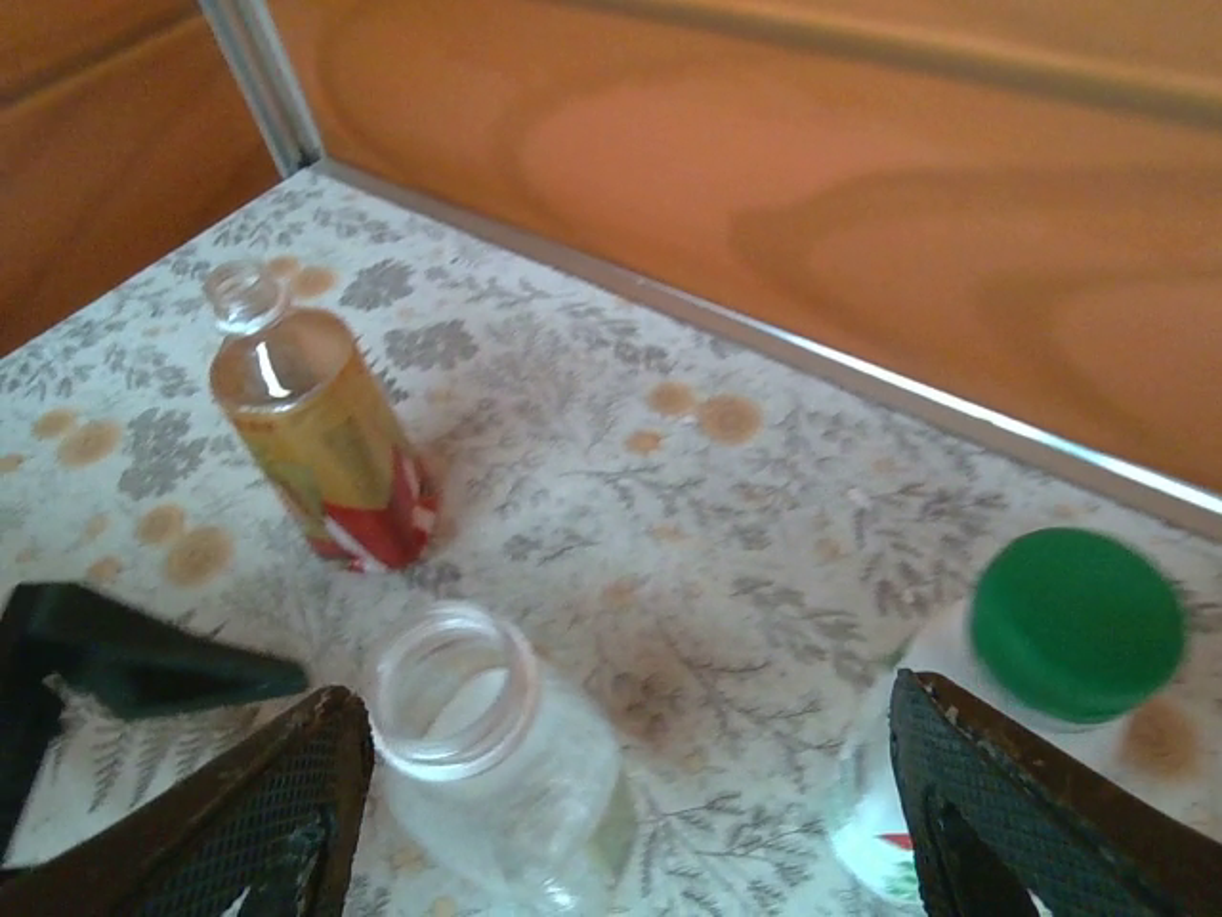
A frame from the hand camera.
- Suppose the dark green cap at column 1075, row 625 is rotated so it points at the amber bottle at column 316, row 430. Does it then point right or left in the camera's view?
A) right
B) left
- B) left
- Which of the two gets the larger horizontal pixel coordinate, the amber bottle at column 316, row 430 or the dark green cap at column 1075, row 625?
A) the amber bottle
B) the dark green cap
- B) the dark green cap
